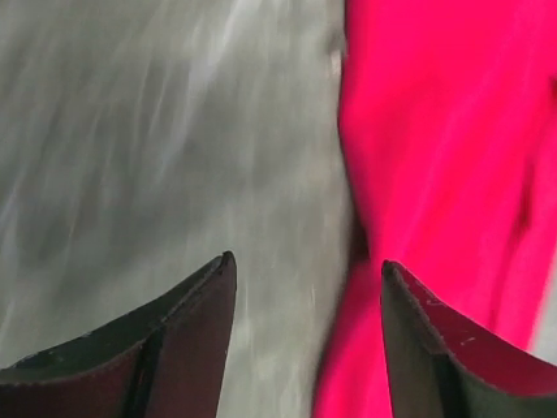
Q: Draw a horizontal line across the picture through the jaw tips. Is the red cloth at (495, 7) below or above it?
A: above
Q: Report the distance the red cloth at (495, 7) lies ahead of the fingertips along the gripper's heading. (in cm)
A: 12.4
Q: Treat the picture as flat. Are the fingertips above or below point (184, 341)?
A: above
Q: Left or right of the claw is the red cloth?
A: right
